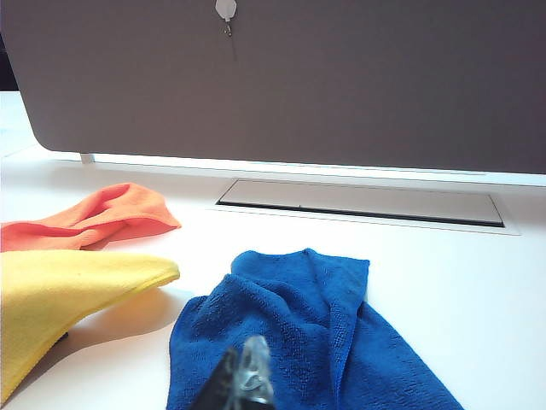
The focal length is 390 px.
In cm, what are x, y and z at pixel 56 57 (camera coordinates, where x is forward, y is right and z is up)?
(64.9, -36.9, 24.3)

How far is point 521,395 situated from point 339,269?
164mm

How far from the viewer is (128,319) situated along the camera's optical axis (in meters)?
0.35

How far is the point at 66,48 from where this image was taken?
638mm

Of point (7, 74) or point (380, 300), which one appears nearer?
point (380, 300)

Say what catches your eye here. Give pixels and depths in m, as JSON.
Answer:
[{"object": "blue cloth", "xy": [299, 334], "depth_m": 0.279}]

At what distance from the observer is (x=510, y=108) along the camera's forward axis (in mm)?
525

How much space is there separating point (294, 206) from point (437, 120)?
0.24 metres

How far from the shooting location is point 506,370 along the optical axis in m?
0.28

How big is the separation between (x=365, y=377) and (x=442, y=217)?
0.956 ft

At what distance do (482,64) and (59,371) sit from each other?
574mm

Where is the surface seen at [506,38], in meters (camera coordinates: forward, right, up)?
(0.488, 0.287, 0.208)

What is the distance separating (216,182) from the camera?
0.63 meters

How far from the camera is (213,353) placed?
0.30 metres

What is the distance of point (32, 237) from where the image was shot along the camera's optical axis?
0.46 meters

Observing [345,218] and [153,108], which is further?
[153,108]

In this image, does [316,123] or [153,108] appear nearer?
[316,123]

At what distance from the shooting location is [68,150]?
28.91 inches
